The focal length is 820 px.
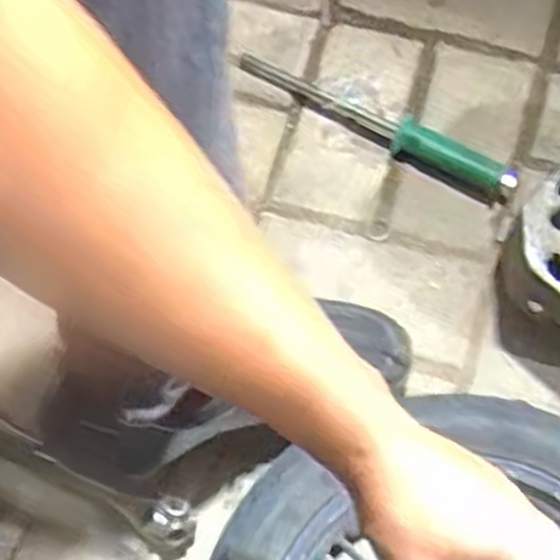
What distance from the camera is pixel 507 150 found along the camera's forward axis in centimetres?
73.2

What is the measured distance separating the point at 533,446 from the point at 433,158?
0.879ft

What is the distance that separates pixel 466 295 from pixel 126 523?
32.2cm

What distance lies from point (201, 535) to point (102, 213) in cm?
37.6

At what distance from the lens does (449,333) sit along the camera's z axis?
654 mm

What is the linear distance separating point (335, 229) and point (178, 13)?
35.4 centimetres

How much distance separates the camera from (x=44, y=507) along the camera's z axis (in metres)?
0.604

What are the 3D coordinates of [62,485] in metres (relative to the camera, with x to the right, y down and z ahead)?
(-0.166, 0.157, 0.607)

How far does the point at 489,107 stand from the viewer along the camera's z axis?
29.15 inches

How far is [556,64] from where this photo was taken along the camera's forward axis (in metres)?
0.772

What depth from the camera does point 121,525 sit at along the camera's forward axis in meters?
0.597

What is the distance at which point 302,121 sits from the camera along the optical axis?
0.736 m

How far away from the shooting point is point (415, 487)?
1.165 feet

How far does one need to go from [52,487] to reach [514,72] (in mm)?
523

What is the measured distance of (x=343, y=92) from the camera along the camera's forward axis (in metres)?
0.733

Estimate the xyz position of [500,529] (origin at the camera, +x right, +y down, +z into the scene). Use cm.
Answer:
(10.3, 11.7, 36.7)

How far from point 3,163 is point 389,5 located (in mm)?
589

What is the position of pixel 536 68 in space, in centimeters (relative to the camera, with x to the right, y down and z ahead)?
(22.2, -17.6, 74.7)
